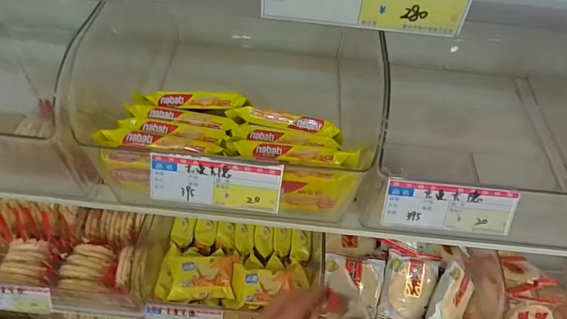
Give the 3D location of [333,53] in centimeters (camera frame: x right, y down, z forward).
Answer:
(6.9, -14.7, 54.2)

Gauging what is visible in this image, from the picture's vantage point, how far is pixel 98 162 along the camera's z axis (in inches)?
13.54

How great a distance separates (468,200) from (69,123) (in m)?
0.327

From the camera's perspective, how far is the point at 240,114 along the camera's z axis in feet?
1.273

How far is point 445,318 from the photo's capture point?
1.802 ft

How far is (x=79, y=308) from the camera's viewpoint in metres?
0.577

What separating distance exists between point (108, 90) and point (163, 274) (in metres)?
0.309

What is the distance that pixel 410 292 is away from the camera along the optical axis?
0.547 metres

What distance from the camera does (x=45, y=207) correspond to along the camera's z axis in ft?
1.776

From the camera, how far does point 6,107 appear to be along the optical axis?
58.7 cm

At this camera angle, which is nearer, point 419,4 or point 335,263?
point 419,4

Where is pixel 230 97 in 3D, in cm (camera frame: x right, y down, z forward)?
(-5.3, -6.2, 39.2)

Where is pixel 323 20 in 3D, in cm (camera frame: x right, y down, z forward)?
(2.1, -7.4, 20.7)

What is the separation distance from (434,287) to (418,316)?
4.7cm

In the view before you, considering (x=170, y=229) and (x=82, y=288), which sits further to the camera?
(x=170, y=229)

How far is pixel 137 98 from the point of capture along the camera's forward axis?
38.9cm

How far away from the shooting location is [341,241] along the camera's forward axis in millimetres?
597

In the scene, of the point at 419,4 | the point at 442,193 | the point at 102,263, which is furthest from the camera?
the point at 102,263

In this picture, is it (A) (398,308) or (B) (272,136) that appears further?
(A) (398,308)

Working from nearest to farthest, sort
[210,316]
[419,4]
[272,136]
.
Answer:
[419,4] → [272,136] → [210,316]

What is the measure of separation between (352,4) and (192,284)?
462 millimetres

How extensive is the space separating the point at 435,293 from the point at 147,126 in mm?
446

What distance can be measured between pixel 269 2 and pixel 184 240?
504mm
